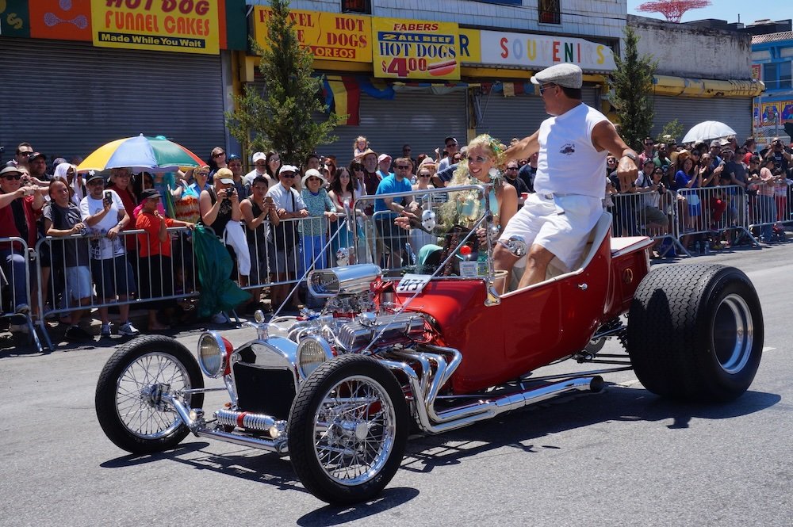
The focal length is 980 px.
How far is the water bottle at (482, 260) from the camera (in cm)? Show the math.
Endpoints: (481, 248), (481, 276)
True size ≈ 16.2 cm
Size in the image = 276 - 248 = 28 px
Distance = focal length × true size / size in the image = 980 × 16.2 / 28 = 567.0 cm
